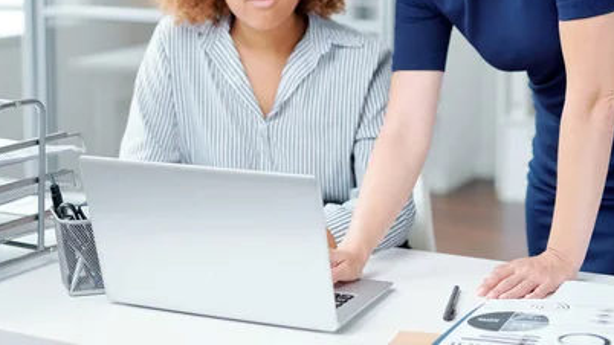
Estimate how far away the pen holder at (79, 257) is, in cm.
147.7
